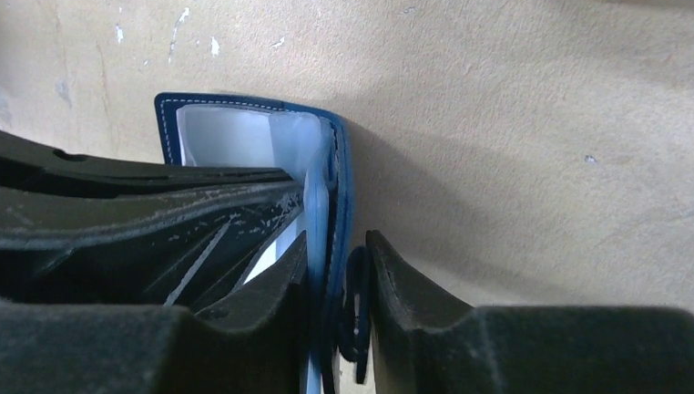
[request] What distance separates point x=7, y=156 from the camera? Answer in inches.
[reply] 4.2 in
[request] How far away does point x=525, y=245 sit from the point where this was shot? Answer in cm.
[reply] 13.3 cm
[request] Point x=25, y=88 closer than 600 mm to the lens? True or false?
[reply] True
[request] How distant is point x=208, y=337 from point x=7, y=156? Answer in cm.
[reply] 10.3 cm
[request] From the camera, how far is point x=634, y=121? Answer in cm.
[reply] 10.6 cm
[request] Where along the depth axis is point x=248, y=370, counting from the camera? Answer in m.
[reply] 0.054 m
